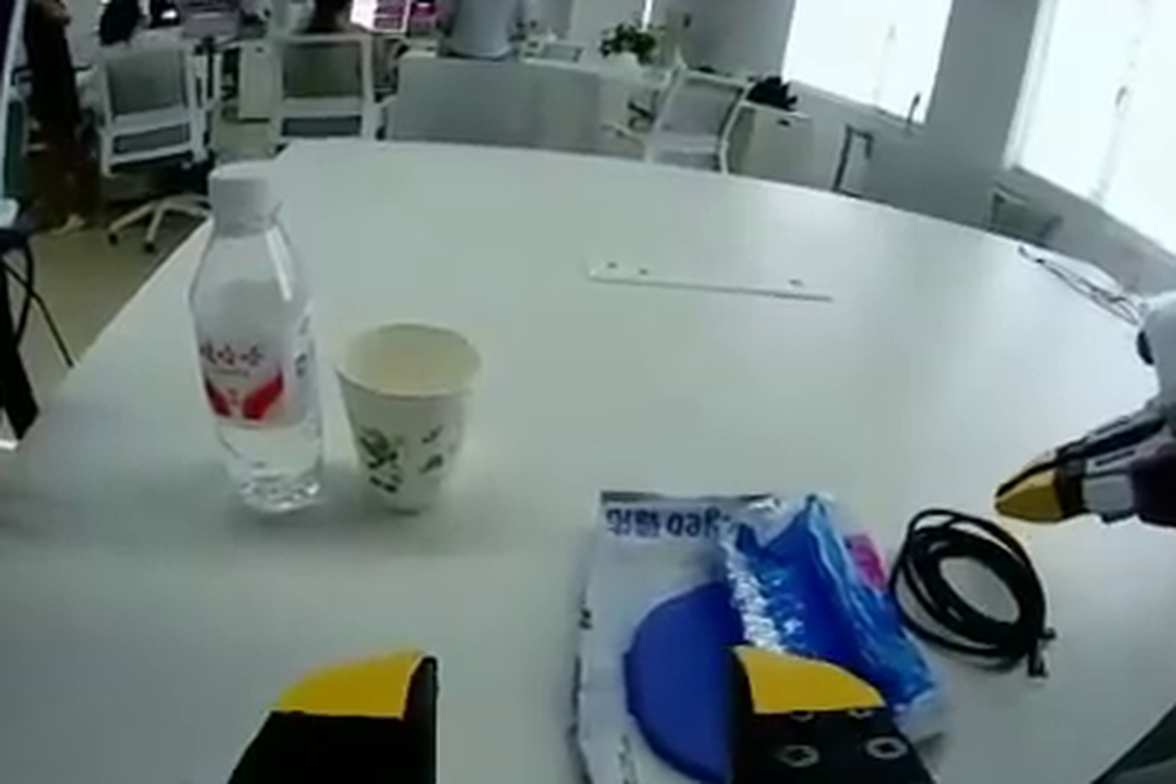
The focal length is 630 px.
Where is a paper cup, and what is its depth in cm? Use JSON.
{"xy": [402, 408], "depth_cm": 27.8}
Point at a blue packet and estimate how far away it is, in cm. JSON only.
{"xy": [803, 596], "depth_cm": 27.3}
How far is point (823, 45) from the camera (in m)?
3.853
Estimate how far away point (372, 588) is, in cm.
27.4
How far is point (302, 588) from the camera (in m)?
0.265
